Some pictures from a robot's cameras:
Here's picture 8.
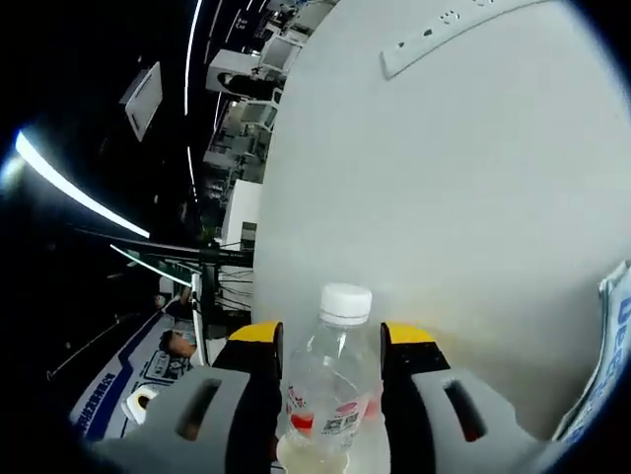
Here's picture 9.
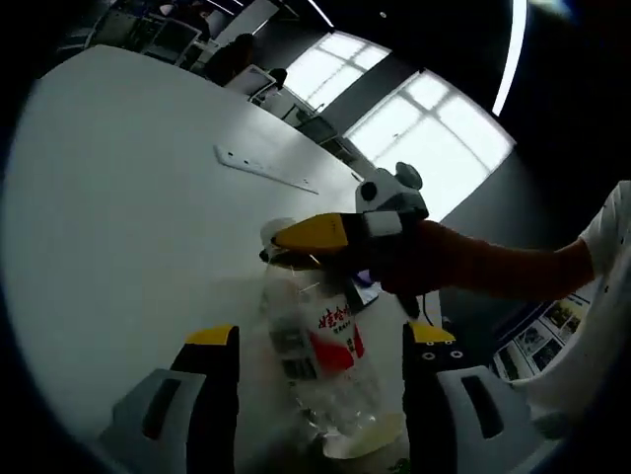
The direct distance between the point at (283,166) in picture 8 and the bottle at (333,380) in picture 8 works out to 38 centimetres.
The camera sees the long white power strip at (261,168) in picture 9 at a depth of 36 centimetres.
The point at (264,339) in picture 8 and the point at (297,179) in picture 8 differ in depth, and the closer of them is the point at (264,339) in picture 8.
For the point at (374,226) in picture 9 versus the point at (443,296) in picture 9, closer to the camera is the point at (374,226) in picture 9.
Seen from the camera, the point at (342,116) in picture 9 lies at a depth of 270 centimetres.
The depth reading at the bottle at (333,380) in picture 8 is 10 centimetres.
